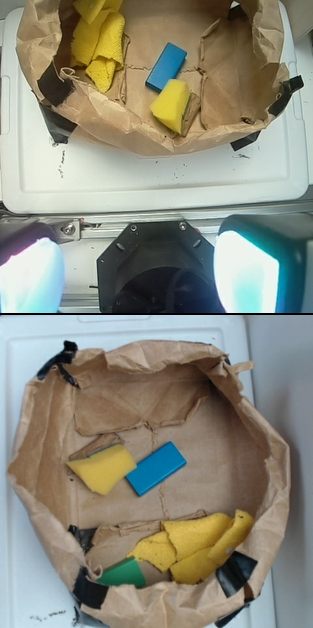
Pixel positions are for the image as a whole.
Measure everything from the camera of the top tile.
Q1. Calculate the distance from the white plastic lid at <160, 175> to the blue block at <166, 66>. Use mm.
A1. 140

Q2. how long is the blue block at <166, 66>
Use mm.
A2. 64

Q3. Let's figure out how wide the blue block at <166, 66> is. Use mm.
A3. 30

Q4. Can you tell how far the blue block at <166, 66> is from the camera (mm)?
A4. 271

